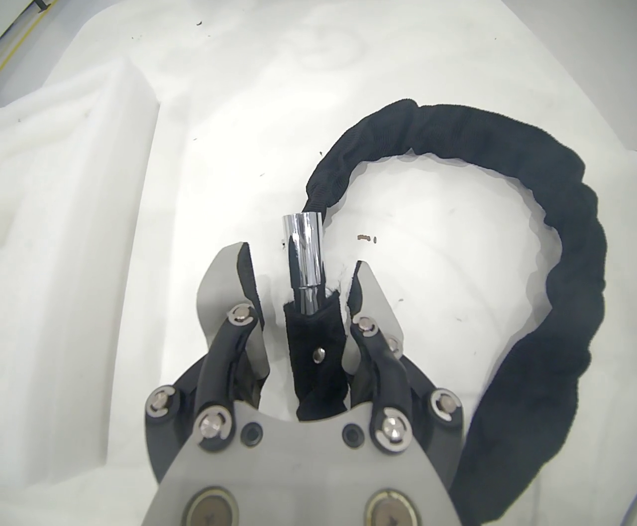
Of pixel (191, 18) and pixel (359, 287), which sits deeper in the scene?
=> pixel (191, 18)
Depth check: is pixel (554, 203) in front of pixel (134, 155) from the camera's point of view?
=> yes
the camera and pixel (248, 423) more than 4 centimetres apart?
=> yes
I'm trying to figure out if pixel (88, 403) or pixel (57, 145) is closer to the camera. Which?
=> pixel (88, 403)
